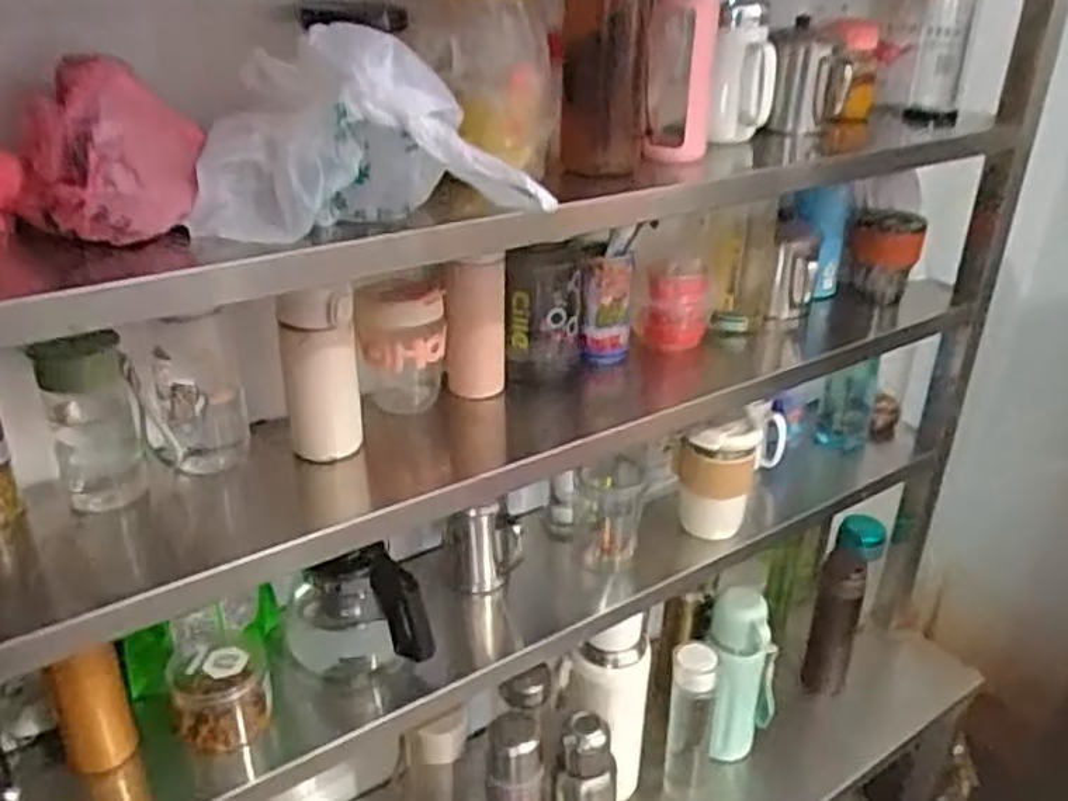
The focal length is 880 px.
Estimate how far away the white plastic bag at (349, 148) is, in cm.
61.4
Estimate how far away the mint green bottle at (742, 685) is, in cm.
117.3
